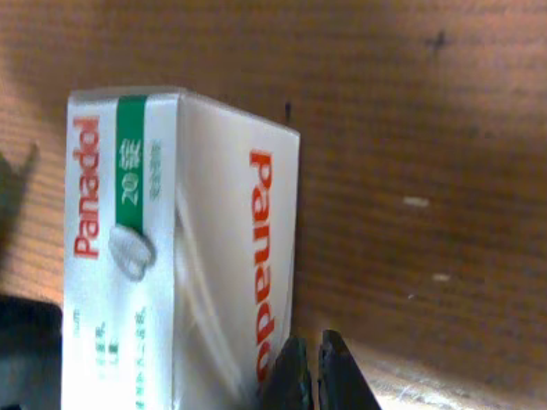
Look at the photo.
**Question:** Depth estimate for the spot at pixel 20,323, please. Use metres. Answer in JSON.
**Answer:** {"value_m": 0.092}

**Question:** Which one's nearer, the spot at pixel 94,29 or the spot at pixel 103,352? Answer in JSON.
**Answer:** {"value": "spot at pixel 103,352"}

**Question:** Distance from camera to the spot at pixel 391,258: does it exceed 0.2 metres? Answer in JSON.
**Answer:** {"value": false}

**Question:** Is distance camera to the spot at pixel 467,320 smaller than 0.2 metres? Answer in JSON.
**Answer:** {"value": true}

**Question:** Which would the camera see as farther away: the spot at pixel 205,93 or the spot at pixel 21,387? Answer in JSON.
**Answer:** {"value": "spot at pixel 205,93"}

